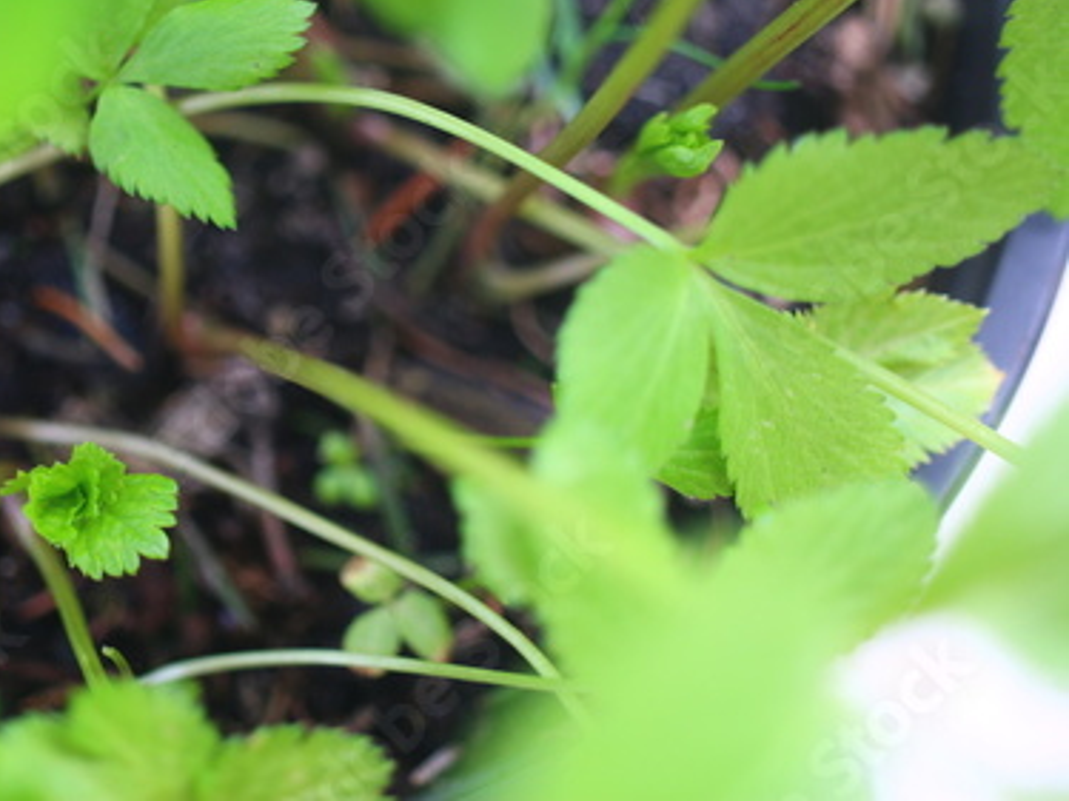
From the camera's point of view, is the tiny sprout at (98, 511) more than 0.09 m away? Answer: Yep.
What's the straight distance from the green leaf at (870, 212) over to the spot at pixel (340, 203) (m)? Answer: 0.100
how far the tiny sprout at (98, 511) from the spot at pixel (600, 494)
Answer in m. Answer: 0.071
which is deeper the green leaf at (870, 212) or the spot at pixel (600, 494) Answer: green leaf at (870, 212)
Tell which is farther away: the spot at pixel (870, 52) or the spot at pixel (805, 238). Answer: spot at pixel (870, 52)
How far is the spot at pixel (340, 203) from me, looking through this camera (m)? Answer: 0.279
Distance from the spot at pixel (870, 52) to the spot at pixel (805, 238) (m)? Answer: 0.096
